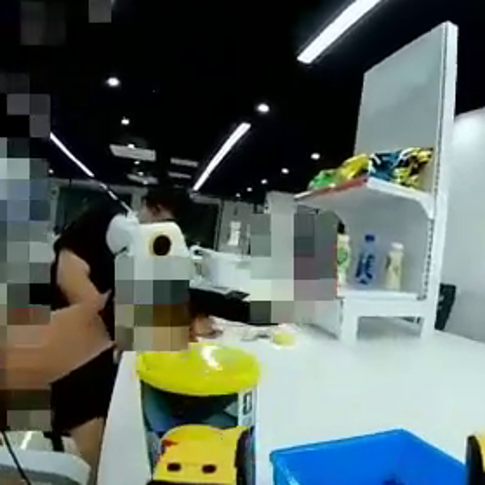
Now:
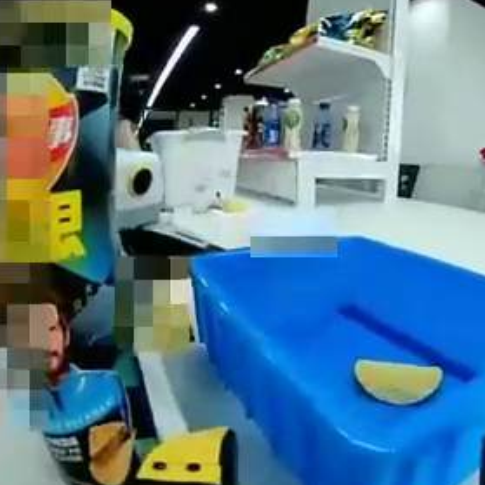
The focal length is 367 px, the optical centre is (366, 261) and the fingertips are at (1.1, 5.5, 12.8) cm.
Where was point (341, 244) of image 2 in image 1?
[387, 439]
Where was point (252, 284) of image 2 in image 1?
[318, 467]
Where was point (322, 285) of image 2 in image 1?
[370, 465]
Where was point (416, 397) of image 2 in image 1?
out of view
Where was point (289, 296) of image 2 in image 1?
[346, 473]
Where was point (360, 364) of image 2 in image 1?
out of view
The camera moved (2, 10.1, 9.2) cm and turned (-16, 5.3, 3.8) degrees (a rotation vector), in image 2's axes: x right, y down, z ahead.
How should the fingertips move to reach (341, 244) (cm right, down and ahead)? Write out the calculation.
Same point in image 1: (387, 439)
Lens distortion: too large to triangulate
Depth by eye: about 33.3 cm
Right of the camera = (x - centre x) * depth / focal length = (341 - 366) * 33.3 / 367 = -2.3 cm
Down from the camera = (y - centre y) * depth / focal length = (244 - 261) * 33.3 / 367 = -1.5 cm
From the fingertips = (right, down, depth) - fingertips = (-2.3, -1.5, 33.3) - (1.1, 5.5, 12.8) = (-3.4, -7.0, 20.5) cm
Would closing now pinch that exact spot? no
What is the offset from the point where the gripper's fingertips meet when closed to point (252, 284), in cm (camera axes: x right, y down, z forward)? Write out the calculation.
Same point in image 1: (318, 467)
Lens distortion: too large to triangulate
Depth by eye: about 28.2 cm
Right of the camera: about -9.1 cm
Down from the camera: about 1.8 cm
From the fingertips = (right, down, depth) - fingertips = (-9.1, 1.8, 28.2) - (1.1, 5.5, 12.8) = (-10.2, -3.7, 15.4) cm
Would closing now pinch that exact spot? no
